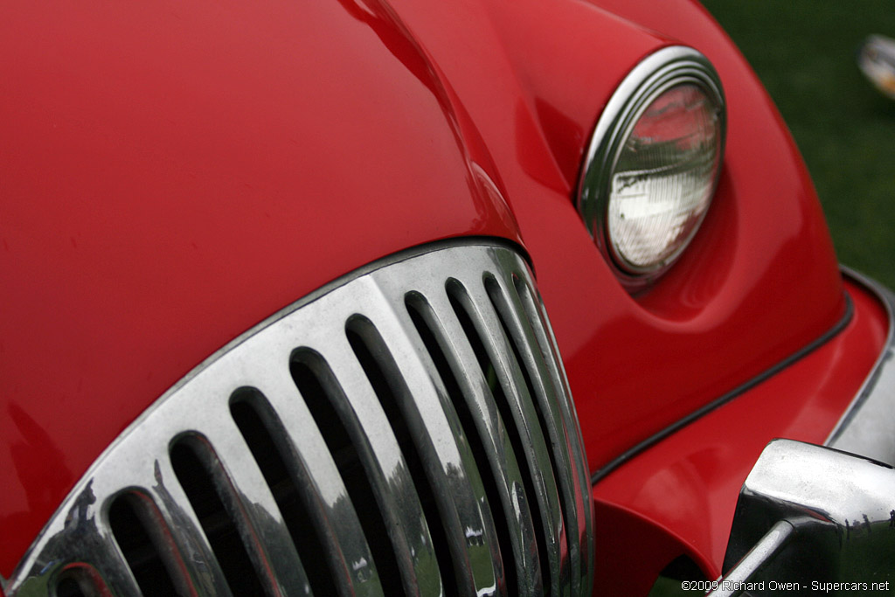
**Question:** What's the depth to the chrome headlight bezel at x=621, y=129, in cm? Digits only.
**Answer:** 102.9

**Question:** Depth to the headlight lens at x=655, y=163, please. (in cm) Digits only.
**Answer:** 104.4

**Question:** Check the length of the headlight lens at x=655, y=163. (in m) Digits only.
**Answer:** 0.197

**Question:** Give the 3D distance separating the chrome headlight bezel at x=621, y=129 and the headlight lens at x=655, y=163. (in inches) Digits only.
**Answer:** 1.6

